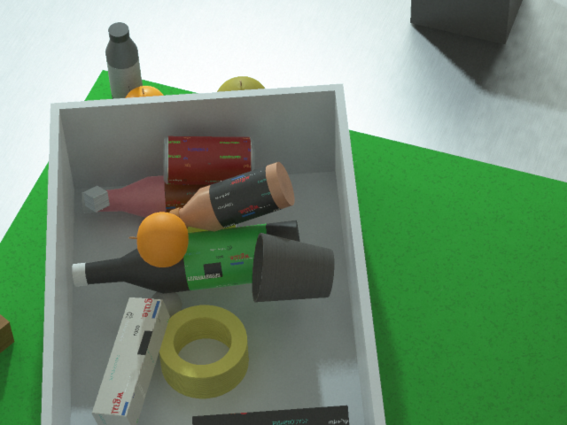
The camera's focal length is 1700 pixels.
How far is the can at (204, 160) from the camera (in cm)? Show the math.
Real span: about 12.2 cm
Opposite edges: (163, 160), (253, 160)
Apparent span = 253 - 163 = 90 px
Depth = focal length * real span / apparent span = 1700 * 12.2 / 90 = 230.4 cm
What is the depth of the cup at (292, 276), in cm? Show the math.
Real span: about 7.5 cm
Opposite edges: (292, 240), (292, 299)
Apparent span = 299 - 240 = 59 px
Depth = focal length * real span / apparent span = 1700 * 7.5 / 59 = 216.1 cm
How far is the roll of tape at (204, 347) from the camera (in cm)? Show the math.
Real span: about 12.3 cm
Opposite edges: (204, 305), (204, 397)
Apparent span = 397 - 305 = 92 px
Depth = focal length * real span / apparent span = 1700 * 12.3 / 92 = 227.3 cm
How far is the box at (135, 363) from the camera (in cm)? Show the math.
Real span: about 5.8 cm
Opposite edges: (110, 356), (153, 369)
Apparent span = sqrt((153 - 110)^2 + (369 - 356)^2) = 45 px
Depth = focal length * real span / apparent span = 1700 * 5.8 / 45 = 219.1 cm
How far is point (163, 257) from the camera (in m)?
2.16
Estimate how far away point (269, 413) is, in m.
2.08
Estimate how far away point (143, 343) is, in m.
2.16
